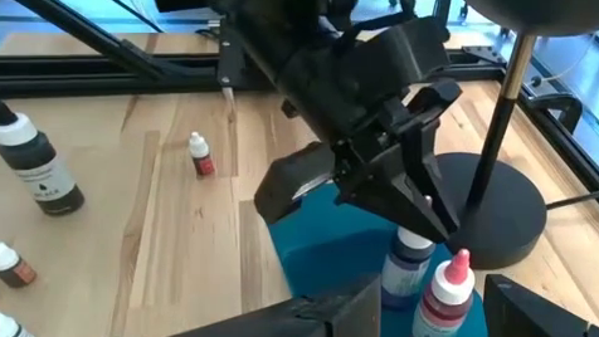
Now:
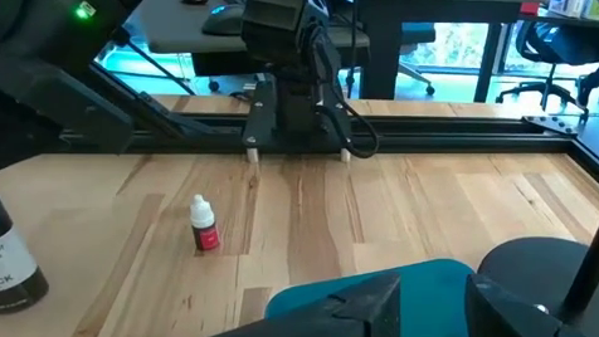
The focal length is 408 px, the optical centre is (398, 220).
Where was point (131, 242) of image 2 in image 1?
[144, 170]
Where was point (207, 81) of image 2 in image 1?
[168, 15]
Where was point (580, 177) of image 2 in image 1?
hidden
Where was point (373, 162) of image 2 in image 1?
hidden
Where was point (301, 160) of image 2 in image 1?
[270, 95]
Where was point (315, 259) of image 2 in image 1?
hidden
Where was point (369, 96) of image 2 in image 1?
hidden
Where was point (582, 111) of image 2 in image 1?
hidden
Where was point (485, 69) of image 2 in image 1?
out of view
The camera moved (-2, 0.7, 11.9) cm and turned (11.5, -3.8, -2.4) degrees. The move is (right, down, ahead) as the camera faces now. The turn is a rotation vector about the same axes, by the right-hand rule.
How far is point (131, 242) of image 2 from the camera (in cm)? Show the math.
In image 1: (144, 170)
Lens distortion: small
With the camera's turn undone = (144, 170) rotated by (-11.5, 3.8, 2.4) degrees = (182, 243)
Disparity in x = 182 - 131 = 51 px
Pixels from centre = 182 - 398 = -216 px
Depth = (focal length * move right - pixels from centre * move ahead) / disparity = (408 * (-2) - (-216) * 11.9) / 51 = (-816 - (-2570.4)) / 51 = 1754.4 / 51 = 34.4 cm
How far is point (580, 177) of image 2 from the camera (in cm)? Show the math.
In image 1: hidden, so can't triangulate
Depth ≈ 50.7 cm
